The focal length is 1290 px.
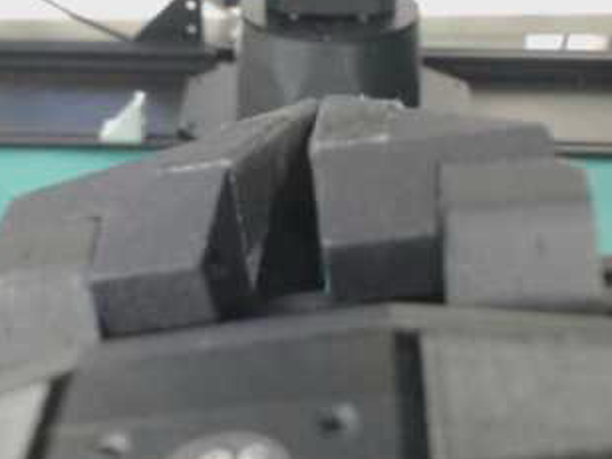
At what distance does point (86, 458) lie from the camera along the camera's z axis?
8.6cm

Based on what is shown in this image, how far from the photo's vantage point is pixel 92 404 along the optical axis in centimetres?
9.1

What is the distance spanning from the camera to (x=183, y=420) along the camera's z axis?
0.09 metres

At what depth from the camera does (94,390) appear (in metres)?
0.09

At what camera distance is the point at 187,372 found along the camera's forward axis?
92 millimetres

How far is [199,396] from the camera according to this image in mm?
89

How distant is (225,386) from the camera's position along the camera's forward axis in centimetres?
9.0
